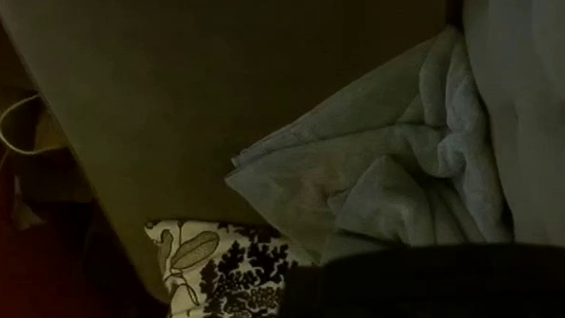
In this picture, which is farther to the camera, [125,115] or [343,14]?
[125,115]

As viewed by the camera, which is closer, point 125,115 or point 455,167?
point 455,167

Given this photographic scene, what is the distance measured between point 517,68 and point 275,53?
29.5cm

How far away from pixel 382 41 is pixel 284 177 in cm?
23.1

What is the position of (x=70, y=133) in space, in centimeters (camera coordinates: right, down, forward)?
(-30.8, -3.5, 103.1)

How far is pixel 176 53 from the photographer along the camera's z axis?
34.74 inches

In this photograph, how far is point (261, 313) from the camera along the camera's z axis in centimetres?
100.1

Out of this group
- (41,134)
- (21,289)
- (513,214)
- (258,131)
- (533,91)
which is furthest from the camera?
(21,289)

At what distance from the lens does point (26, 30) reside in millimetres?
920

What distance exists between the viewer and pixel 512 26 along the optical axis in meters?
0.676

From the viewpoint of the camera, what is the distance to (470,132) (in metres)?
0.812

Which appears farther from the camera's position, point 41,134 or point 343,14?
point 41,134

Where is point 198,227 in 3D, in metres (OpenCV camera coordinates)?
(-0.129, 0.106, 1.067)

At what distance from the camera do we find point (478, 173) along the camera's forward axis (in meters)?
0.818

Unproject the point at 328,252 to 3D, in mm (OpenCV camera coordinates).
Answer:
(64, 129, 949)

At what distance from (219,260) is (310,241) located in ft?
0.482

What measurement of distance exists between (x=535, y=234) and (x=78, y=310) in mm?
993

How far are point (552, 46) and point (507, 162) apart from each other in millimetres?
202

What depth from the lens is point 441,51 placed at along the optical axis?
2.711ft

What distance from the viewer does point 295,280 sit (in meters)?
0.155

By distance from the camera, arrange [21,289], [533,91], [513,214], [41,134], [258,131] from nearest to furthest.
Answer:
1. [533,91]
2. [513,214]
3. [258,131]
4. [41,134]
5. [21,289]

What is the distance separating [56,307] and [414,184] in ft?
2.681

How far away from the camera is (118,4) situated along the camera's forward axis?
2.815ft
